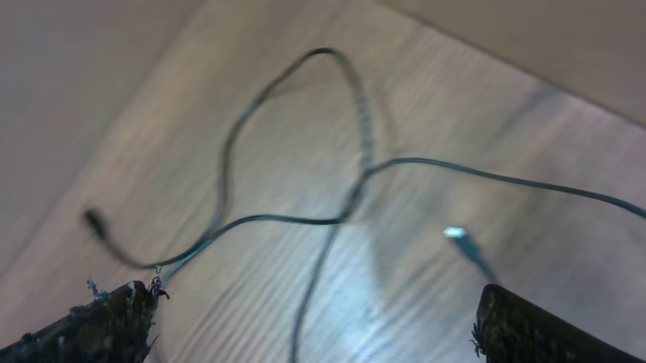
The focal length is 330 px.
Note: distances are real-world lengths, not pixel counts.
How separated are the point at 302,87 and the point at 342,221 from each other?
0.484 feet

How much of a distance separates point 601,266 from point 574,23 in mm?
198

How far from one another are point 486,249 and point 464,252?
0.017m

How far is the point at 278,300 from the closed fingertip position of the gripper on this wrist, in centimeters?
23.5

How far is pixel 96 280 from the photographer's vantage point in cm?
37.3

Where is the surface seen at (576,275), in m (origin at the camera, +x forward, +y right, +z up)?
(0.252, 0.199, -0.075)

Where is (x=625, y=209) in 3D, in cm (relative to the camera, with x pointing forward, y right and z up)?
(25.1, 23.6, -2.3)

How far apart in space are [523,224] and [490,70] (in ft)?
0.462

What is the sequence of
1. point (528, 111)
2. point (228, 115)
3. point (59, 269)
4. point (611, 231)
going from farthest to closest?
point (59, 269)
point (228, 115)
point (528, 111)
point (611, 231)

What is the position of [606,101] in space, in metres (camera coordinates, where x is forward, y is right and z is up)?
(0.263, 0.232, 0.063)

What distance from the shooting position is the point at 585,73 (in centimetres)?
26.3

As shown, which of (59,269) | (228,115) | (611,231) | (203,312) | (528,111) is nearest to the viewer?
(611,231)

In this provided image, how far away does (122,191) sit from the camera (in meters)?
0.386

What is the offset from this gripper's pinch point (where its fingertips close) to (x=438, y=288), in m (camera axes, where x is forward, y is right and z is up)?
(0.182, 0.101, -0.058)

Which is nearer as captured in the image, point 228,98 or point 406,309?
point 406,309

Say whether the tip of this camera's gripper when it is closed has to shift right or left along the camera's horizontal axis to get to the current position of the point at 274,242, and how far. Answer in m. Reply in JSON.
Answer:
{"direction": "left", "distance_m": 0.045}

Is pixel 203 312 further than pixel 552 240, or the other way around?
pixel 203 312

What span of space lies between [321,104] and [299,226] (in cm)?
12.6

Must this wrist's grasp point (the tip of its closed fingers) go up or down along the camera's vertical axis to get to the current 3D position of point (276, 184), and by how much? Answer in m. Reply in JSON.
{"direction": "up", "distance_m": 0.030}

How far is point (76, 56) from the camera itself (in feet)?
1.095

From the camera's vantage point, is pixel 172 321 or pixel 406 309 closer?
pixel 406 309

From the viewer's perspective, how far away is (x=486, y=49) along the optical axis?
0.301 metres

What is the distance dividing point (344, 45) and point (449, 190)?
0.181 m

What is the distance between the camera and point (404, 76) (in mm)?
318

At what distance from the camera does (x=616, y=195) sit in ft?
0.834

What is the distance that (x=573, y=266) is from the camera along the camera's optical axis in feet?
0.832

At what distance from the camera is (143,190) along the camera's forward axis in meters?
0.378
